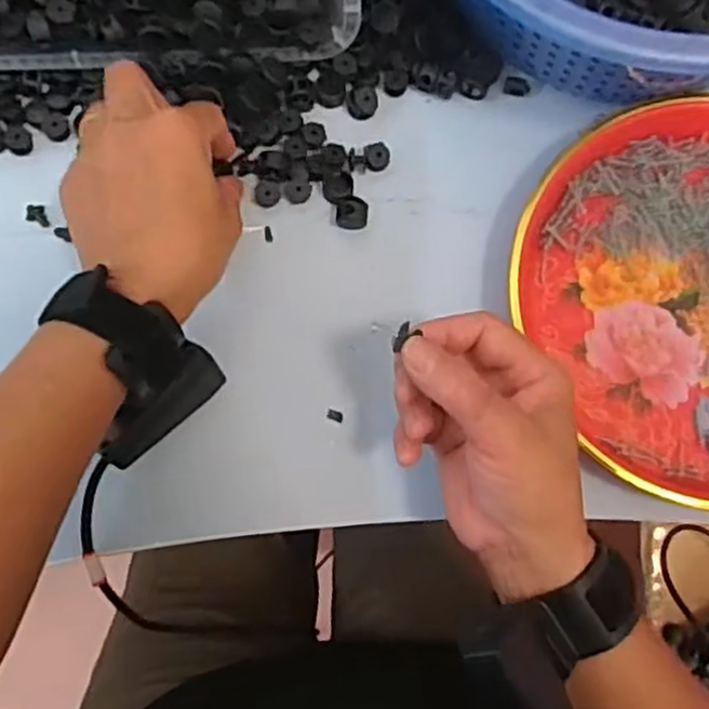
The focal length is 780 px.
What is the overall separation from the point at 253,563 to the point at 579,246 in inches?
13.86

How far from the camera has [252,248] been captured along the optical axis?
435 millimetres

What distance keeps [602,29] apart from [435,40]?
0.411ft

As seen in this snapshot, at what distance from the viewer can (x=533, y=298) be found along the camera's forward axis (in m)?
0.426

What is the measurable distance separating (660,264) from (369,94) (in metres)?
0.187

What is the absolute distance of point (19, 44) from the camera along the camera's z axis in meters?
0.430

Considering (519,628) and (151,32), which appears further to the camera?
(151,32)

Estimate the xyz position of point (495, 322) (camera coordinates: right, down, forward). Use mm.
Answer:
(64, -14, 348)

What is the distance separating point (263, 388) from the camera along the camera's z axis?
41.6cm

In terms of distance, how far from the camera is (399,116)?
0.458 metres

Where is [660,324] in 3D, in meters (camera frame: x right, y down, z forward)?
(0.169, -0.016, 0.424)

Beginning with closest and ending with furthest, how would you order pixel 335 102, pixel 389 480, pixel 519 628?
pixel 519 628 < pixel 389 480 < pixel 335 102

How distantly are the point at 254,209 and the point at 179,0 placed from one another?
110 millimetres

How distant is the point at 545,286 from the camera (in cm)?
42.8

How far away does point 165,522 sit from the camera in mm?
396

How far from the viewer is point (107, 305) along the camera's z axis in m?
0.327

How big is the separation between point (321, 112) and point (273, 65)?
1.38 inches

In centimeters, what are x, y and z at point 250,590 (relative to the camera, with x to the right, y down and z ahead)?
(-8.0, 18.4, 59.9)

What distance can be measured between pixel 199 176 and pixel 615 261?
228 millimetres

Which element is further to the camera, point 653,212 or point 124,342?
point 653,212

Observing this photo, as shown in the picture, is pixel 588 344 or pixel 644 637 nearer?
pixel 644 637

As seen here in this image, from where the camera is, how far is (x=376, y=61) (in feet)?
1.475

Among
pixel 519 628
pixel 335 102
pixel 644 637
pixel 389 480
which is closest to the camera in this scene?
pixel 519 628
